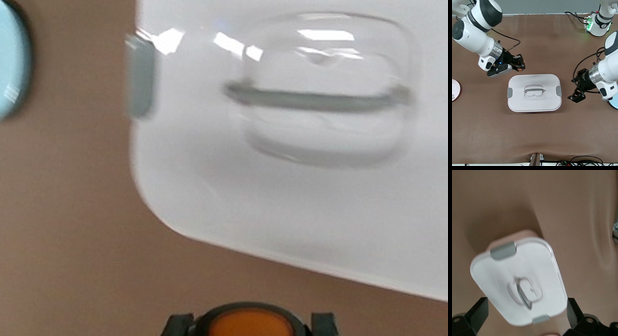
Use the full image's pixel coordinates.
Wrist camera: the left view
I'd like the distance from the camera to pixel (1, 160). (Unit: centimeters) 81 centimeters
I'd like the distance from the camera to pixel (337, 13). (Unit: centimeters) 32 centimeters
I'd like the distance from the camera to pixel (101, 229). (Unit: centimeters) 69 centimeters
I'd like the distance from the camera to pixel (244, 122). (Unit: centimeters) 37 centimeters
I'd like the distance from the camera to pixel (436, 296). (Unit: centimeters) 30 centimeters
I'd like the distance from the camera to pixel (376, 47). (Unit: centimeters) 30 centimeters
